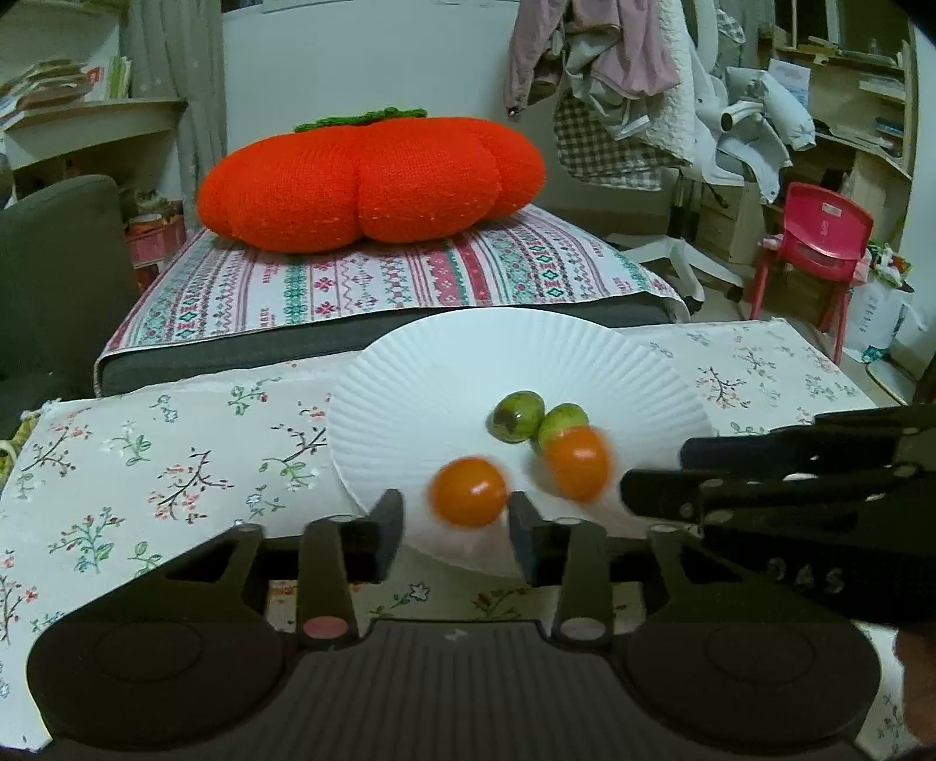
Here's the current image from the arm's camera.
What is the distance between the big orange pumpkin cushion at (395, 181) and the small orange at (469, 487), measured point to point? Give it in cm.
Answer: 26.1 centimeters
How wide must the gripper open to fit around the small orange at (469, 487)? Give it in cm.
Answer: 2.6 centimeters
